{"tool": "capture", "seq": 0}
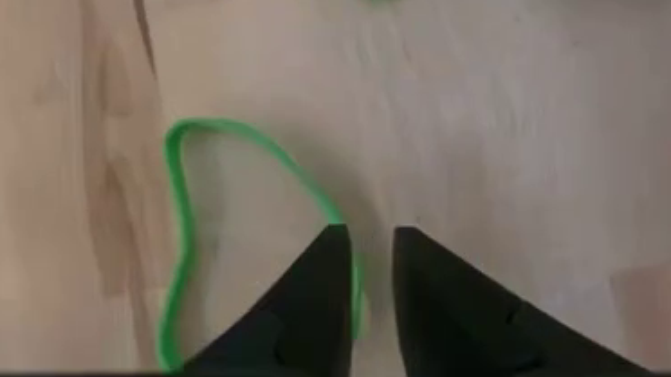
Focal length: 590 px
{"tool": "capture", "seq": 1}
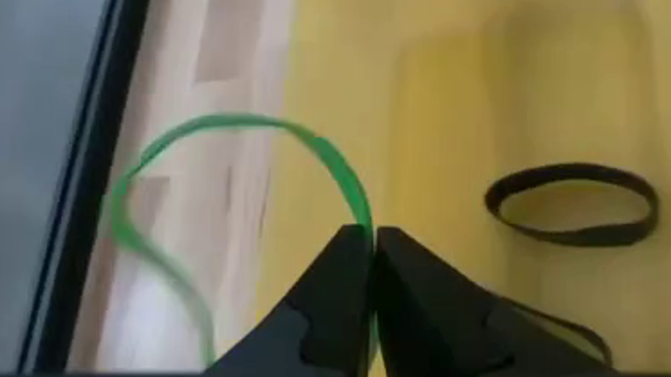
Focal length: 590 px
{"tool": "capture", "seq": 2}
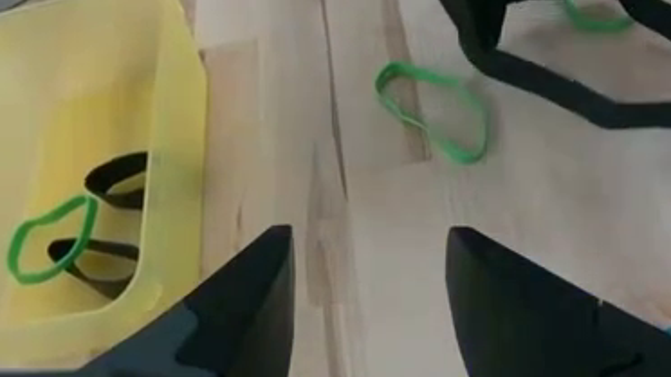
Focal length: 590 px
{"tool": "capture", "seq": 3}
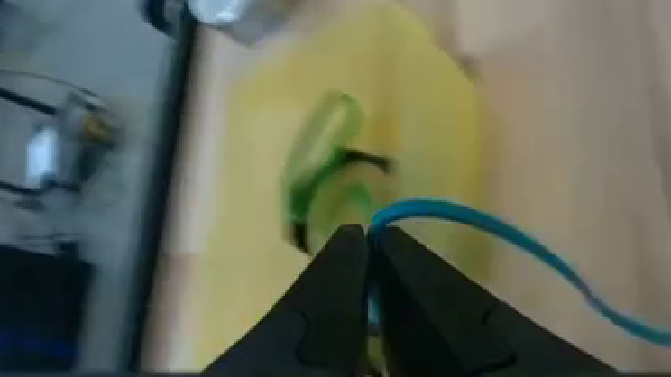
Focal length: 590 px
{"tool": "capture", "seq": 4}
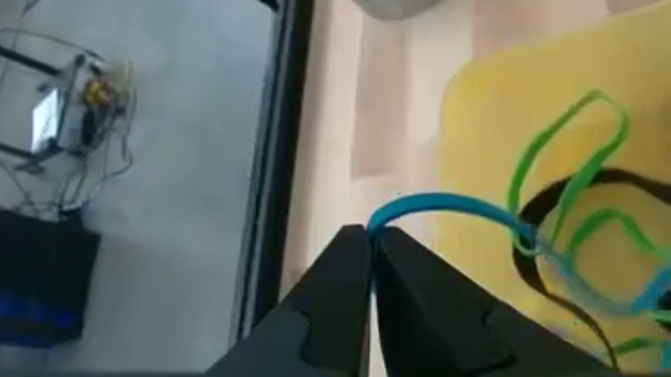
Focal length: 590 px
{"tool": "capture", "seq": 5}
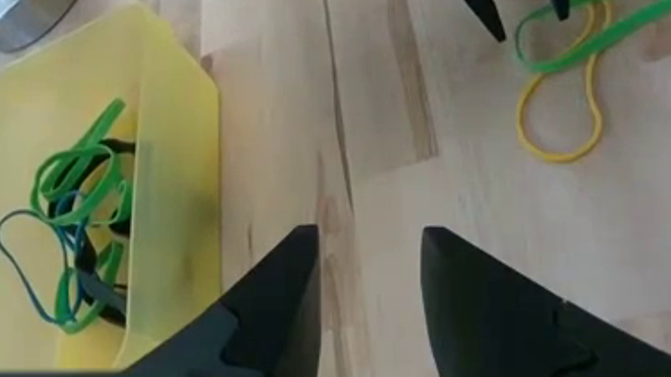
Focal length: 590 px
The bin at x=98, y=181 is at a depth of 324 mm.
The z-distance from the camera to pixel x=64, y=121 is 363 mm.
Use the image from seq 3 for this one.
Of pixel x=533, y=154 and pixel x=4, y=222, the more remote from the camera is pixel x=4, y=222.
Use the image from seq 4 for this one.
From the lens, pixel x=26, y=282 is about 2306 mm away.
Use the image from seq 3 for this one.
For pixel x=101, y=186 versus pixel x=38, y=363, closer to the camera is pixel x=38, y=363.
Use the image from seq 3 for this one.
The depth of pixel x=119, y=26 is 3326 mm.
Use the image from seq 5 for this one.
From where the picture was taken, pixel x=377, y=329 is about 242 mm away.
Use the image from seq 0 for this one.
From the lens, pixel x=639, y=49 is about 122 mm away.
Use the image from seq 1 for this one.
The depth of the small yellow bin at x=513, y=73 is 238 mm.
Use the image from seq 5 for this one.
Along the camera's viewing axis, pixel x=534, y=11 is 258 mm out.
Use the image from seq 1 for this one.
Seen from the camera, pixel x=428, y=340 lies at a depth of 72 mm.
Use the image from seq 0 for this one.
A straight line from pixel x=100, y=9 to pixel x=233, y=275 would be 73 mm long.
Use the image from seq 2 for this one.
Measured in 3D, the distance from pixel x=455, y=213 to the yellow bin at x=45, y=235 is 219 mm.
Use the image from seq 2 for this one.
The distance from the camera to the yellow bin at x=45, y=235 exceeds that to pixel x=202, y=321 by 248 mm.
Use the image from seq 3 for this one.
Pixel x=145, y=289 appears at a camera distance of 442 mm.
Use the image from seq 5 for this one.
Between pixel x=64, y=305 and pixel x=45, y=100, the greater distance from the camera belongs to pixel x=45, y=100.
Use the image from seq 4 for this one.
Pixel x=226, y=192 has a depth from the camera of 1989 mm.
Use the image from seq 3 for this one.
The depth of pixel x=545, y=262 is 231 mm.
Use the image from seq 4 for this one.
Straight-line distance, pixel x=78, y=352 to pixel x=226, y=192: 1023 mm.
